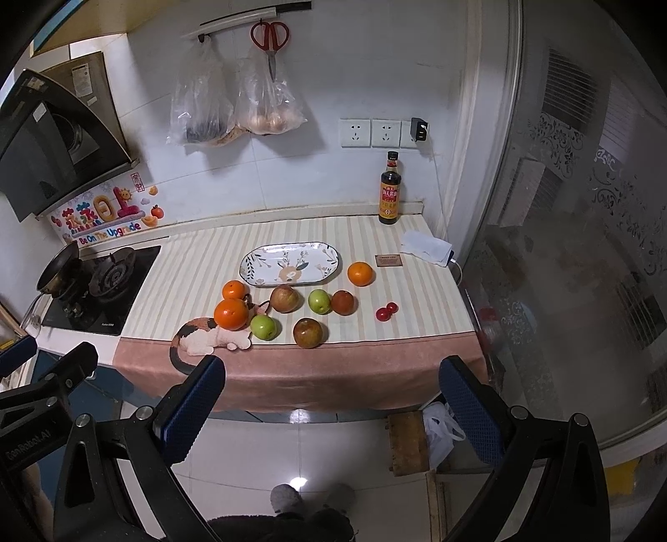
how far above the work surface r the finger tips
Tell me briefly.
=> The tool tip's height over the work surface is 39.5cm.
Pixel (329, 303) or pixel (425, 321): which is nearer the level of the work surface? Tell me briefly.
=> The one that's lower is pixel (425, 321).
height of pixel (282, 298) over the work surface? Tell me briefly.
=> Measured up from the work surface, pixel (282, 298) is at 5.3cm.
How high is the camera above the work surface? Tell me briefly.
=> The lens's height over the work surface is 51.7cm.
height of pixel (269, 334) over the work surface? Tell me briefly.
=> Measured up from the work surface, pixel (269, 334) is at 2.6cm.
